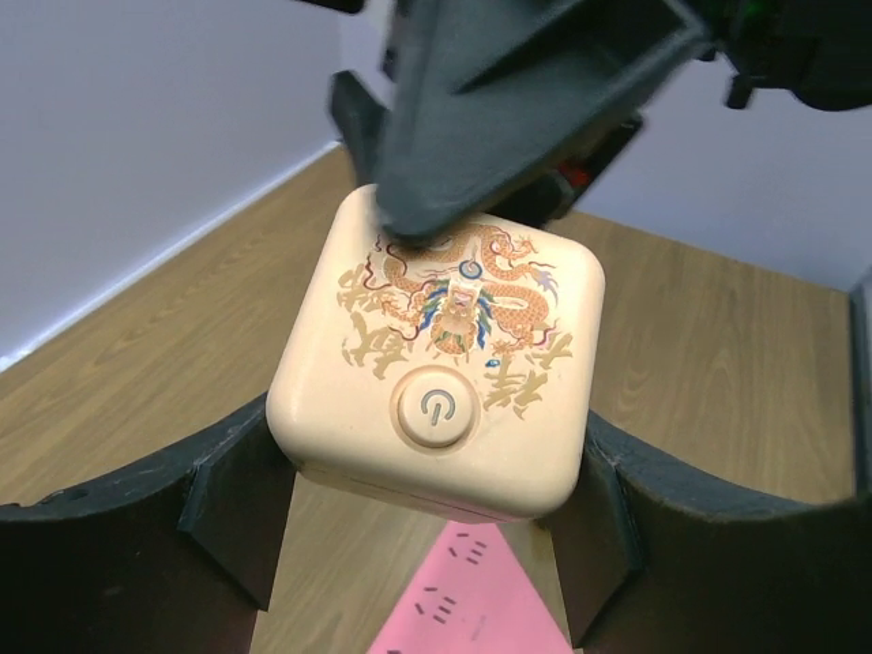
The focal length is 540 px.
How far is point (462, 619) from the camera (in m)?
0.319
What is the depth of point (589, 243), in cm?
66.0
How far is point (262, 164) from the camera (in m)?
0.715
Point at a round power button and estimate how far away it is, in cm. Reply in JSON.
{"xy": [438, 402], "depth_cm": 9.2}
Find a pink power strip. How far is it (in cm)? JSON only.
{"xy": [470, 602], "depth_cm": 32.5}
